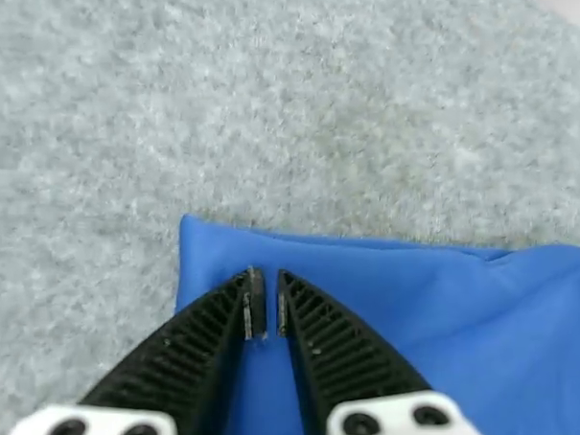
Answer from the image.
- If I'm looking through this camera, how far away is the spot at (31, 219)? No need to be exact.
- 5 inches
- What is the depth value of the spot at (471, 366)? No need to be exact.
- 6 inches
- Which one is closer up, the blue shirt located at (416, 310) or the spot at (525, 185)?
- the blue shirt located at (416, 310)
